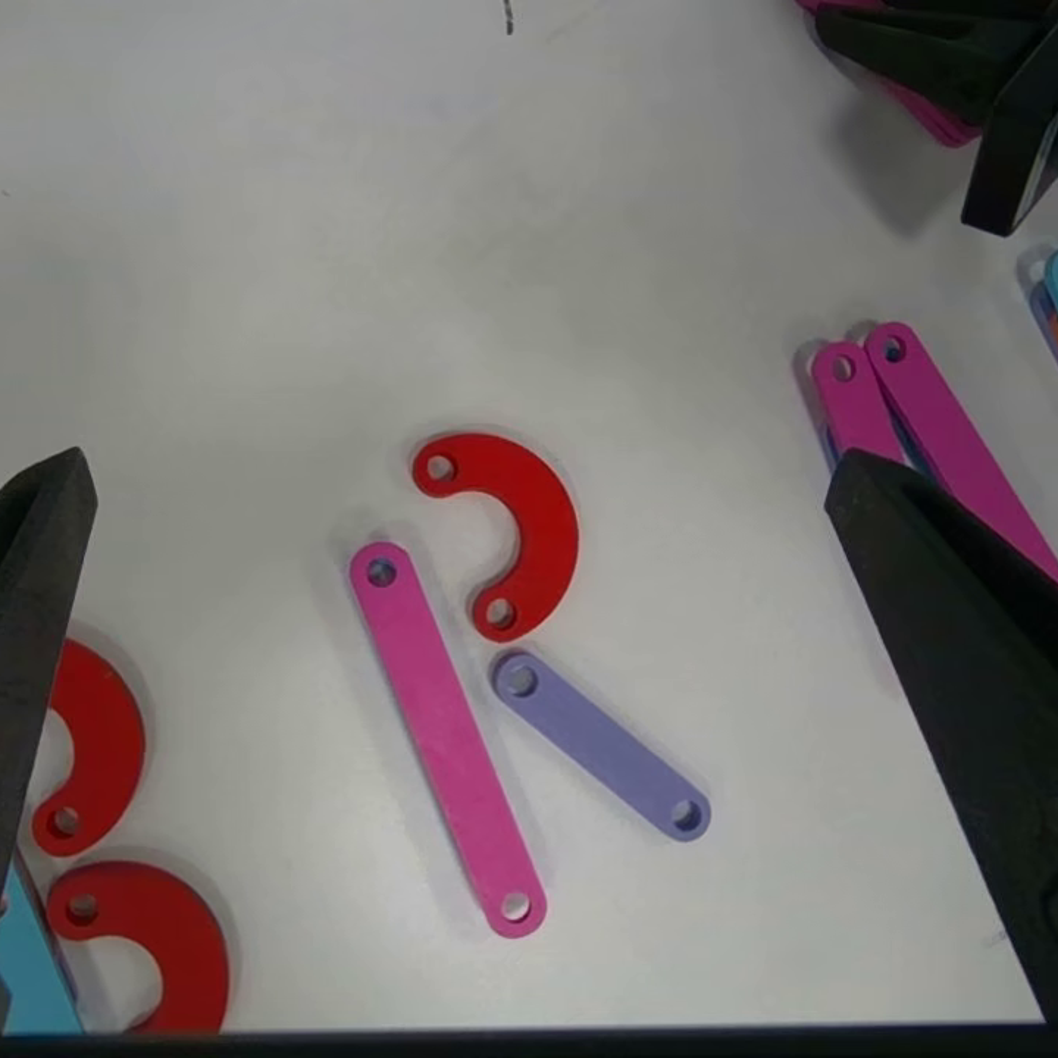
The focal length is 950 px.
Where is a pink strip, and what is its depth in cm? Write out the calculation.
Pixel: (387, 589)
Endpoints: (370, 546), (525, 935)
Size in pixels = sqrt((525 - 370)^2 + (935 - 546)^2) = 419 px
Physical size ≈ 13.1 cm
Depth = focal length * physical size / size in pixels = 950 * 13.1 / 419 = 29.7 cm
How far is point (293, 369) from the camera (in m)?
0.309
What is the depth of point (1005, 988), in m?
0.327
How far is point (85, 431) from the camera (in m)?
0.300
